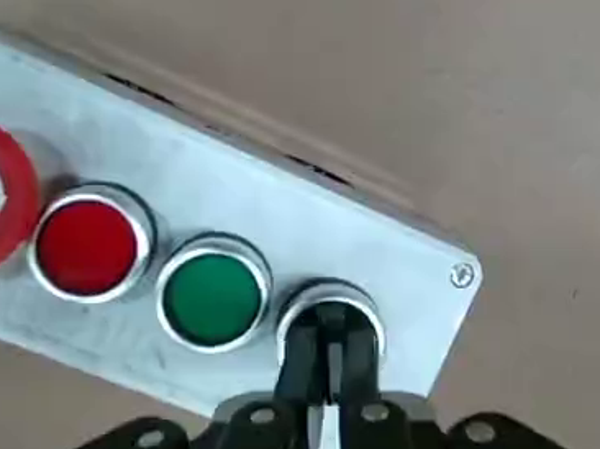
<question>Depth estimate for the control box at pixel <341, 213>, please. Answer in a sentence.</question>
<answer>Measured from the camera, the control box at pixel <341, 213> is 6.8 inches away.</answer>
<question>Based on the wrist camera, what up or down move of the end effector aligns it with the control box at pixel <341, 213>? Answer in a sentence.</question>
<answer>The tool-frame vertical offset from the gripper line to the control box at pixel <341, 213> comes out to 1.2 inches up.</answer>
